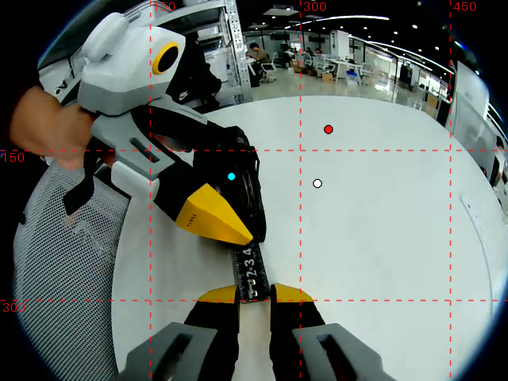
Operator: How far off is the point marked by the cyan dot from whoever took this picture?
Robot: The depth is 13.4 cm.
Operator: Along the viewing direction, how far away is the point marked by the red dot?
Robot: Roughly 25.7 cm.
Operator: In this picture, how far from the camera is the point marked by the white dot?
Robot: 18.2 cm from the camera.
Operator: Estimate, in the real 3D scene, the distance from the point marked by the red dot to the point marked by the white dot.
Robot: Around 14.2 cm, point to point.
